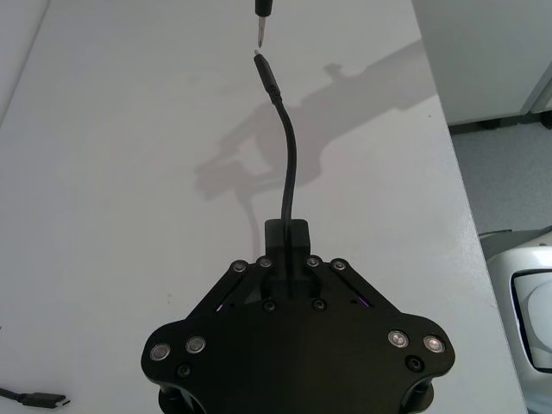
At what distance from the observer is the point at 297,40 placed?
429 mm

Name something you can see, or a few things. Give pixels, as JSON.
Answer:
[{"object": "cable", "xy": [291, 164]}]

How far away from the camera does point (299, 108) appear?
378 mm

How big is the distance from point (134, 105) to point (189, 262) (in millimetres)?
239

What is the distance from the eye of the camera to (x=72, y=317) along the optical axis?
319 mm

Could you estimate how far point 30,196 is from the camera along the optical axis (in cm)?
40.2

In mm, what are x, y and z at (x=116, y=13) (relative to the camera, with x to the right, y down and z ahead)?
(-254, -313, 539)

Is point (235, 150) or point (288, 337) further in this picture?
point (235, 150)

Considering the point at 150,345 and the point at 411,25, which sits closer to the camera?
the point at 150,345

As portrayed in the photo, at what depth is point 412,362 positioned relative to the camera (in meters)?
0.100

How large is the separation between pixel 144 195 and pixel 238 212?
0.113 metres

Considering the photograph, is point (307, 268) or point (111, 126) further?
point (111, 126)

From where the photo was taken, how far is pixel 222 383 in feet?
0.307

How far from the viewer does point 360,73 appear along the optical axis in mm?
382

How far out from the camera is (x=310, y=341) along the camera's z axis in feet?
0.342

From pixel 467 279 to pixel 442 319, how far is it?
38 millimetres

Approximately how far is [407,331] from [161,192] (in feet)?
1.017

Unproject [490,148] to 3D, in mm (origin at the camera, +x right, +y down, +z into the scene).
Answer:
(754, -209, 1179)
